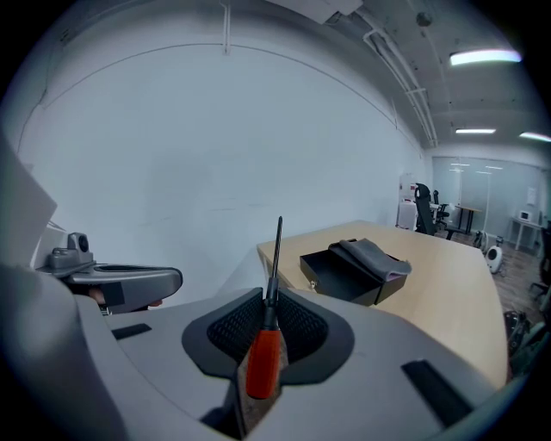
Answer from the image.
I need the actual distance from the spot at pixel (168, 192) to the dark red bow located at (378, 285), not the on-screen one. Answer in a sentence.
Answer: I can't spot any dark red bow.
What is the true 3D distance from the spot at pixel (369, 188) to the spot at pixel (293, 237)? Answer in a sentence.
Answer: Measured in 3D, the distance from the spot at pixel (369, 188) to the spot at pixel (293, 237) is 969 mm.
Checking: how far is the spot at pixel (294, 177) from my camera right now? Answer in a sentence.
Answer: The spot at pixel (294, 177) sits 764 mm from the camera.
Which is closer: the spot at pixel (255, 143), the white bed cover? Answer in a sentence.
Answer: I can't find the white bed cover in this picture.
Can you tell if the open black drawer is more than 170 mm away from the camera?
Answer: yes
